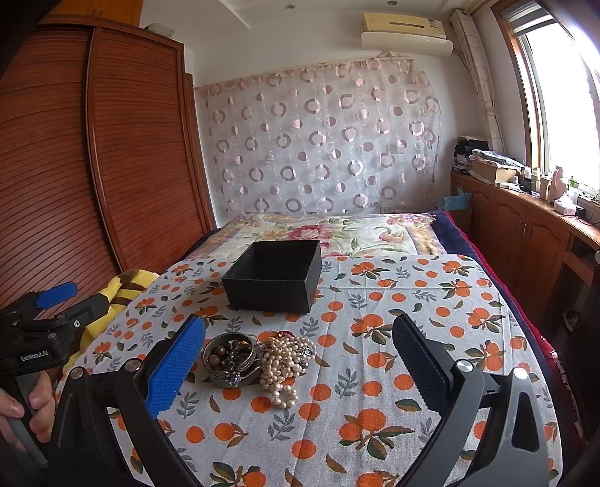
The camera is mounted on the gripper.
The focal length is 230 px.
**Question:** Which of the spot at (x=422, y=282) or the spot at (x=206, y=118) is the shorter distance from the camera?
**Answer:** The spot at (x=422, y=282).

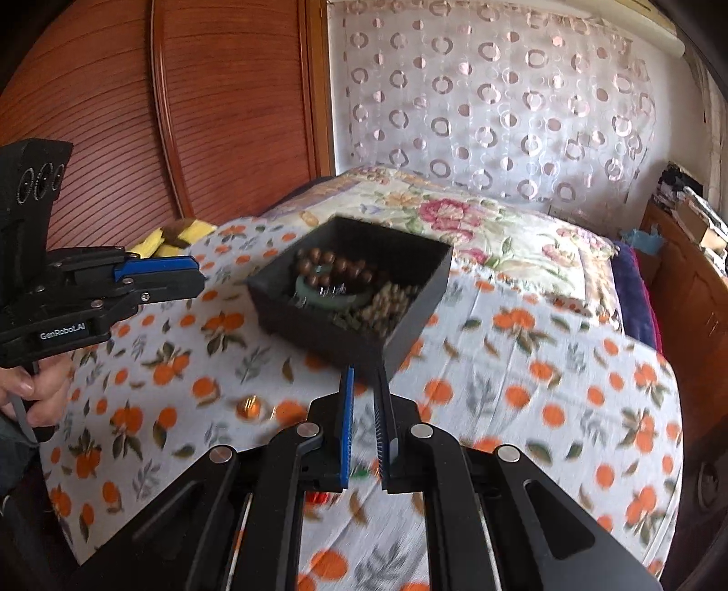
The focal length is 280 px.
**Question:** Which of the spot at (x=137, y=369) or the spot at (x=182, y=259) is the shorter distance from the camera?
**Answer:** The spot at (x=182, y=259).

